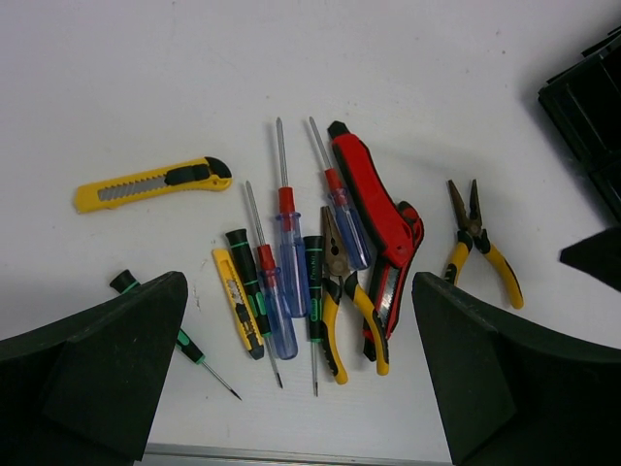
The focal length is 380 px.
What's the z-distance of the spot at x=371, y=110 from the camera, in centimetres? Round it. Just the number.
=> 40
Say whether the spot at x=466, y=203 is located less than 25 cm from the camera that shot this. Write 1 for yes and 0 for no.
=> 0
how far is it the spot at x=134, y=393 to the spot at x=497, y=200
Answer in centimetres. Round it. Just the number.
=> 43
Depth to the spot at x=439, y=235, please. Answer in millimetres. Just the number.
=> 407
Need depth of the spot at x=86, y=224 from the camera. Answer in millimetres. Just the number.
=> 304
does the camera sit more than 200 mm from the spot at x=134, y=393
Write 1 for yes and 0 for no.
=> 0
